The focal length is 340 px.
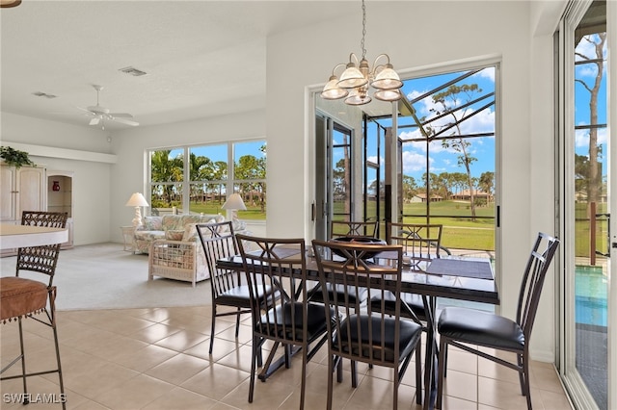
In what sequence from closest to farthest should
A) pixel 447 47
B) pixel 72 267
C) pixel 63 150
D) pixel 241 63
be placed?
pixel 447 47, pixel 241 63, pixel 72 267, pixel 63 150

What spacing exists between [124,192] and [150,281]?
490 cm

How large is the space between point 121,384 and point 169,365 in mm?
320

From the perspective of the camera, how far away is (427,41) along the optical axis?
2.99m

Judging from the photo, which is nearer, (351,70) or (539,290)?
(539,290)

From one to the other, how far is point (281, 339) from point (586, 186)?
6.62ft

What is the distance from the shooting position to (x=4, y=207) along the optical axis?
668cm

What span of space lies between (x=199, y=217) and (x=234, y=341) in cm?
417

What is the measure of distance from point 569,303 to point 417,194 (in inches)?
65.8

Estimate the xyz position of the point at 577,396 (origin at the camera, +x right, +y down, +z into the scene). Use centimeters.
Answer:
(158, 112, 197)

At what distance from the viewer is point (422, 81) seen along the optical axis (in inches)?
130

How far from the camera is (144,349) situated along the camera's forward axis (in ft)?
8.64

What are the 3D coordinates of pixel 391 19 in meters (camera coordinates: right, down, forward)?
(0.78, -1.73, 3.12)

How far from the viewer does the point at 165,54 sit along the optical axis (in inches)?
166

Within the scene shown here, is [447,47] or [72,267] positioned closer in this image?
[447,47]

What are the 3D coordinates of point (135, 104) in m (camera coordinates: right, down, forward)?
(-3.30, -1.92, 6.40)

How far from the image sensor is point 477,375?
229 centimetres

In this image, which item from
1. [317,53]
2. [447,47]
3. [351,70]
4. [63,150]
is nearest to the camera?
[351,70]

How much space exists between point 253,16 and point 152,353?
10.5 feet

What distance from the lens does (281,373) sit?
2.28 m

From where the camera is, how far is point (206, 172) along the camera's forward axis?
7.73m

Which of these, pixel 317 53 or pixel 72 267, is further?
pixel 72 267

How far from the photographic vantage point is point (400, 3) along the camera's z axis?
306 centimetres
